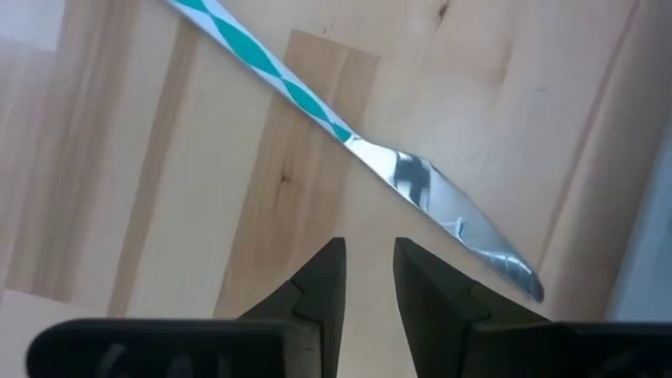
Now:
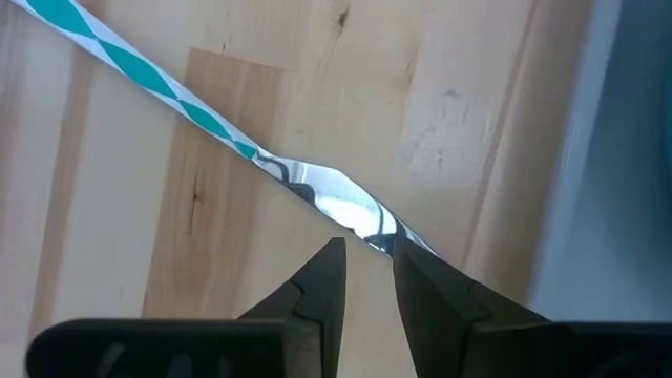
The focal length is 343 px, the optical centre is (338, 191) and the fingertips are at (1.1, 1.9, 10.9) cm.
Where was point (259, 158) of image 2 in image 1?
[353, 142]
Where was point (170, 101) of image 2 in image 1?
[273, 79]
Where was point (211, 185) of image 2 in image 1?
[300, 167]
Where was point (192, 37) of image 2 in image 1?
[296, 19]
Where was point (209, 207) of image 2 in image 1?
[296, 189]
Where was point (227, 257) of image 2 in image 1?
[309, 241]
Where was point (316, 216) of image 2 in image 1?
[403, 206]
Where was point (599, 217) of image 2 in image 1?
out of view
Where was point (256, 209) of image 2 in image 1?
[343, 193]
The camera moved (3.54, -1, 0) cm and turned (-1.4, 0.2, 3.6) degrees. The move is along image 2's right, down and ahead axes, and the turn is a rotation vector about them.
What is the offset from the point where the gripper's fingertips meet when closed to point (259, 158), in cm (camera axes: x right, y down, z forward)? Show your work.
In image 1: (353, 142)
Lens distortion: small
Without the rotation = (353, 142) rotated by (1.4, -0.2, -3.6) degrees = (348, 133)
Parallax in x = 348 - 259 = 89 px
Pixels from centre = 348 - 338 = 10 px
Depth = (focal length * move right - pixels from centre * move ahead) / parallax = (343 * 3.54 - 10 * 0) / 89 = (1214.22 - 0) / 89 = 1214.22 / 89 = 13.6 cm
Right of the camera = (x - centre x) * depth / focal length = (259 - 338) * 13.6 / 343 = -3.1 cm
Down from the camera = (y - centre y) * depth / focal length = (158 - 191) * 13.6 / 343 = -1.3 cm
From the fingertips = (right, down, depth) - fingertips = (-3.1, -1.3, 13.6) - (1.1, 1.9, 10.9) = (-4.2, -3.2, 2.7) cm
Between the fingers? no
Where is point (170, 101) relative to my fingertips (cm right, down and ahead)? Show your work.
In image 1: (273, 79)
Lens distortion: small
Without the rotation = (273, 79) rotated by (1.4, -0.2, -3.6) degrees = (264, 74)
Parallax in x = 264 - 170 = 94 px
Pixels from centre = 264 - 338 = -74 px
Depth = (focal length * move right - pixels from centre * move ahead) / parallax = (343 * 3.54 - (-74) * 0) / 94 = (1214.22 - 0) / 94 = 1214.22 / 94 = 12.9 cm
Right of the camera = (x - centre x) * depth / focal length = (170 - 338) * 12.9 / 343 = -6.3 cm
Down from the camera = (y - centre y) * depth / focal length = (101 - 191) * 12.9 / 343 = -3.4 cm
From the fingertips = (right, down, depth) - fingertips = (-6.3, -3.4, 12.9) - (1.1, 1.9, 10.9) = (-7.4, -5.3, 2.0) cm
Between the fingers? no
